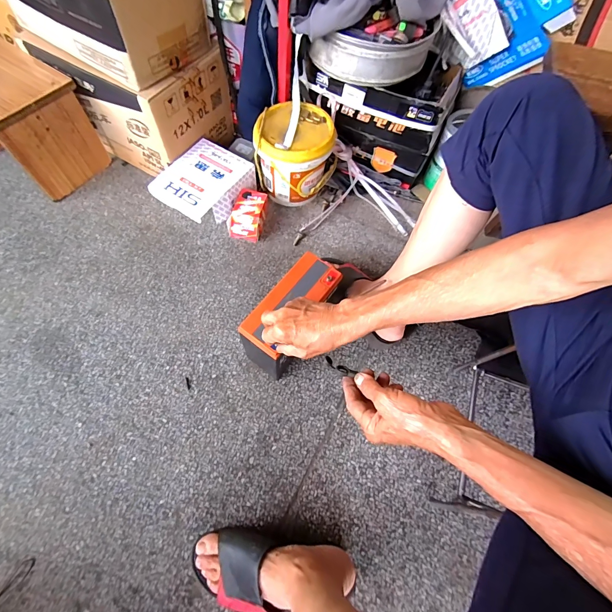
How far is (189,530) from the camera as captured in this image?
1.745 feet

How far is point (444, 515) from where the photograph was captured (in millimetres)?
569

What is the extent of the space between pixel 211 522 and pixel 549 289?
22.16 inches

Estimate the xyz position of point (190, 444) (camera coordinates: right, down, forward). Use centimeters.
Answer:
(-20.5, 24.2, 58.4)

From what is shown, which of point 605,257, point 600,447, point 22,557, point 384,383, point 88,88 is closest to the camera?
point 605,257

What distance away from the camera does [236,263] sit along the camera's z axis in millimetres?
742

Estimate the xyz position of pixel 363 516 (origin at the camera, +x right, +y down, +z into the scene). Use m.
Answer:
(0.090, 0.339, 0.560)

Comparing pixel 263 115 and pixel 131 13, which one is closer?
pixel 131 13

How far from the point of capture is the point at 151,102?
609mm

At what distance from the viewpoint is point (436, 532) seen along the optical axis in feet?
1.84

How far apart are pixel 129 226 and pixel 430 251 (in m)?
0.66

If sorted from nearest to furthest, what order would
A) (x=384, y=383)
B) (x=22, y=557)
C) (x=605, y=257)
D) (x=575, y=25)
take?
(x=605, y=257) < (x=384, y=383) < (x=22, y=557) < (x=575, y=25)

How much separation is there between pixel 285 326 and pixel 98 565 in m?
0.47

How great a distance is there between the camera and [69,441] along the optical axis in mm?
567

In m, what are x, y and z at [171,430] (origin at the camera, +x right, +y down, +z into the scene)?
(-0.241, 0.220, 0.591)

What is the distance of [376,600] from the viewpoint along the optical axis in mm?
514

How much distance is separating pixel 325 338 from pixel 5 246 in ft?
2.58

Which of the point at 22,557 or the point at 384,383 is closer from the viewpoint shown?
the point at 384,383

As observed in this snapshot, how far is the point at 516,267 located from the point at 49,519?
736mm

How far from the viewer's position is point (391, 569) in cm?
53.2

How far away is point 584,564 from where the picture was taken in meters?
0.26

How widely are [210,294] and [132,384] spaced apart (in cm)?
23.0
